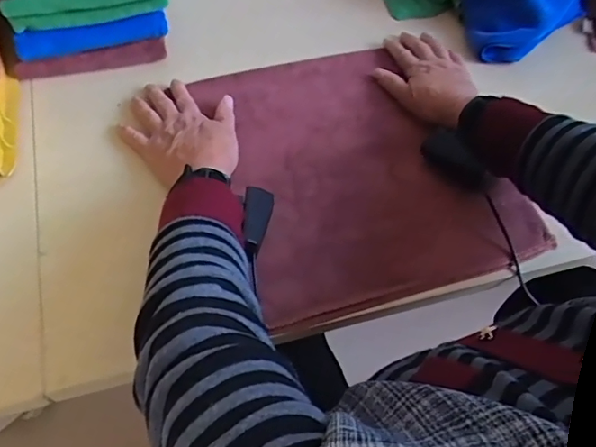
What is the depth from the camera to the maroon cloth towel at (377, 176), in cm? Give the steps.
Opposite edges: (264, 319), (551, 235)
Real size across the view ≈ 32.7 cm
Size in the image = √((551 − 264)² + (319 − 235)²) = 299 px
Focal length ≈ 530 px
Distance = focal length × real size ÷ size in the image = 530 × 32.7 ÷ 299 = 58.0 cm
